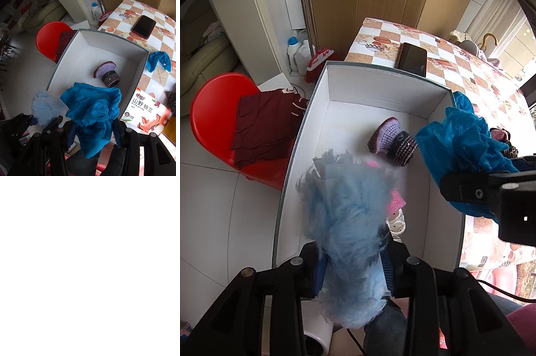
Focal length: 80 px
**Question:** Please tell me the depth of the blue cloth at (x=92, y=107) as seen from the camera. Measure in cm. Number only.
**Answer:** 8.7

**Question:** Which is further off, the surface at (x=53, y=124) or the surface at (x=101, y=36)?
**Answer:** surface at (x=101, y=36)

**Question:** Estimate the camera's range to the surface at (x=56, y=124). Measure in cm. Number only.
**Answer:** 13.5

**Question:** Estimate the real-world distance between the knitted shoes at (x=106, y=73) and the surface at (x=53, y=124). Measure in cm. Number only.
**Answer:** 17.6

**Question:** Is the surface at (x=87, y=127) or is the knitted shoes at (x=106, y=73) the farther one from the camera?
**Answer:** knitted shoes at (x=106, y=73)

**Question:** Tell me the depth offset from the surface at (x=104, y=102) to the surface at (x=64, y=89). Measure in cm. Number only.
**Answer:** 21.0

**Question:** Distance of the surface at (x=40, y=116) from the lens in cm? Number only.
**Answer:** 12.8

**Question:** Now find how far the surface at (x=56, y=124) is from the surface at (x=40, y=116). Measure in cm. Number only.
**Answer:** 3.2

